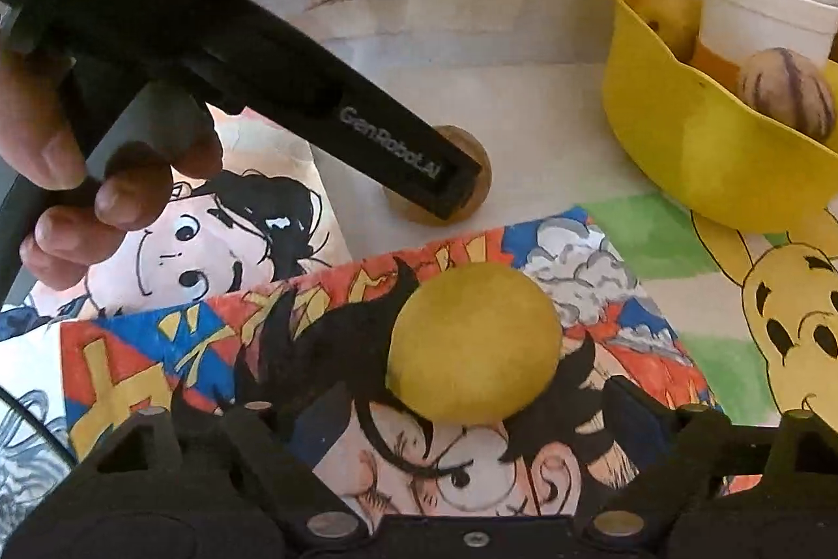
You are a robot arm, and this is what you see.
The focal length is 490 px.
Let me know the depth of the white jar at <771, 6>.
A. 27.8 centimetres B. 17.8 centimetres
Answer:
B
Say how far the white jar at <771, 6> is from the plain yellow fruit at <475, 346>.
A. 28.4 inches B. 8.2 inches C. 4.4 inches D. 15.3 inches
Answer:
B
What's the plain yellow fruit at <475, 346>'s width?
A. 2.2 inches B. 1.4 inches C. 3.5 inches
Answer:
A
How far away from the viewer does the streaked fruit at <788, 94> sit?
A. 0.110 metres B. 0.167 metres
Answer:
B
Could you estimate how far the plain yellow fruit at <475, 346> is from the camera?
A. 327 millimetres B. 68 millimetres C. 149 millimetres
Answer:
C
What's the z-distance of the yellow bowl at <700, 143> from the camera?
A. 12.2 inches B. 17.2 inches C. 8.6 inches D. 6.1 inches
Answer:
C
